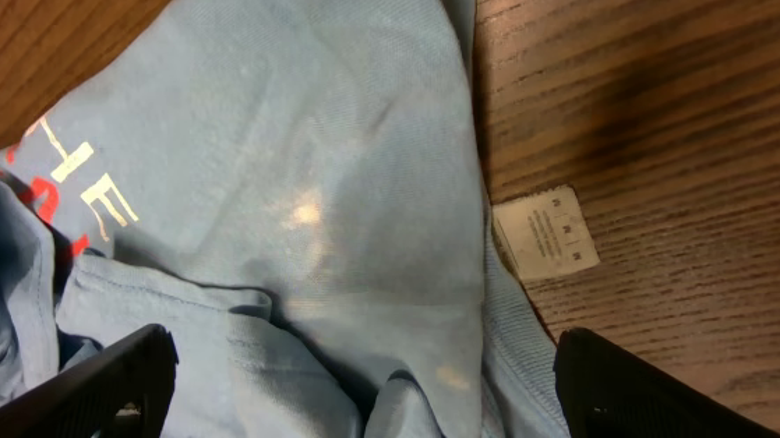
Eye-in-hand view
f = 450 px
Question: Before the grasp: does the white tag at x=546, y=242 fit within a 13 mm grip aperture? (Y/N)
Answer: N

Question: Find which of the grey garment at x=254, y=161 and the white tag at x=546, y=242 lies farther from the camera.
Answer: the grey garment

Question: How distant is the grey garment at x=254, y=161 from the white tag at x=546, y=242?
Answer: 99 mm

